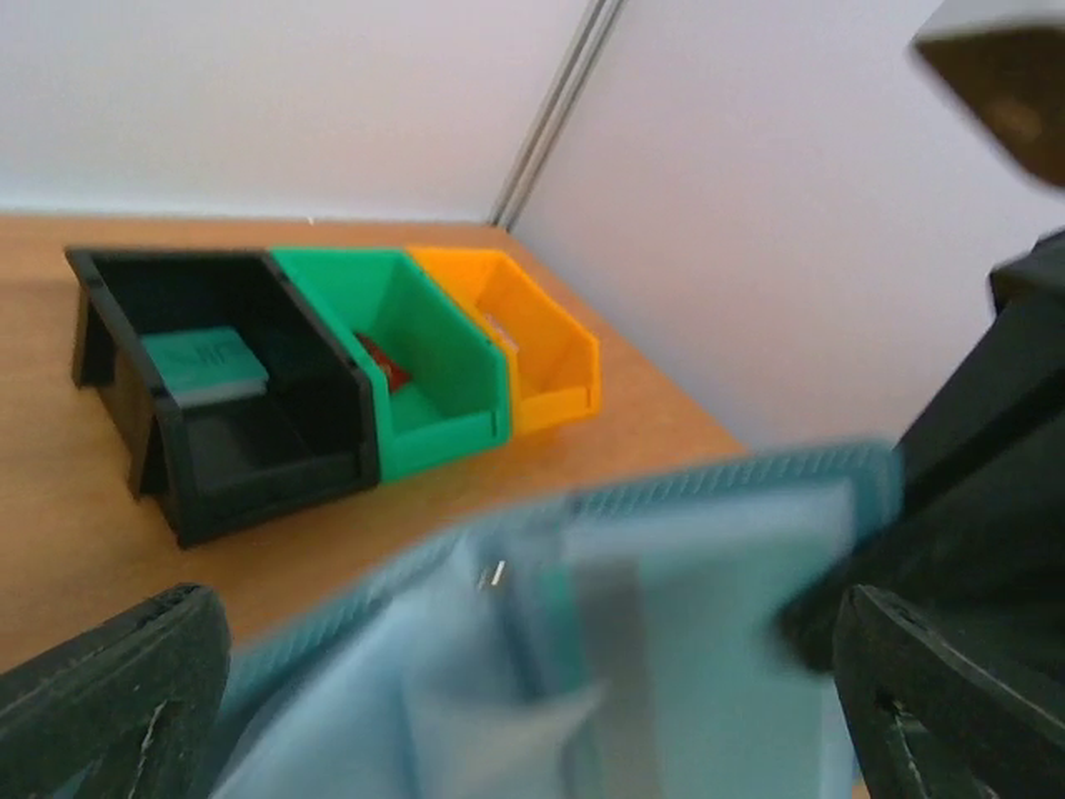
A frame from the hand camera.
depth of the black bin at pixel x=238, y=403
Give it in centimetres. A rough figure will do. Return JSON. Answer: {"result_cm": 43}
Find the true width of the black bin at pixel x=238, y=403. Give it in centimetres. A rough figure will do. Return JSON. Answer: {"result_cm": 13}
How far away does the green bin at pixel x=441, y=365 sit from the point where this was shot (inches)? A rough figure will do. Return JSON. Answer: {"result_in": 20}
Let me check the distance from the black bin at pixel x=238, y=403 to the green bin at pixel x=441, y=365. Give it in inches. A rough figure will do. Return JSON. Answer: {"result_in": 6}
